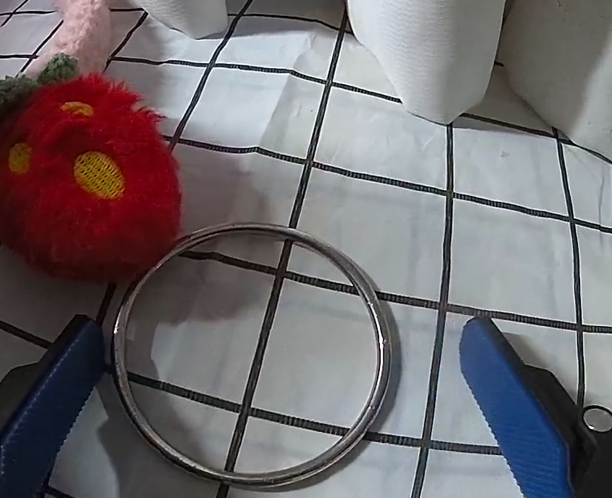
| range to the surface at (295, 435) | 0.105 metres |
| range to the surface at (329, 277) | 0.126 metres |
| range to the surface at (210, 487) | 0.098 metres |
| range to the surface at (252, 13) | 0.182 metres |
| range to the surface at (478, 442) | 0.105 metres |
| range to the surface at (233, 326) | 0.118 metres |
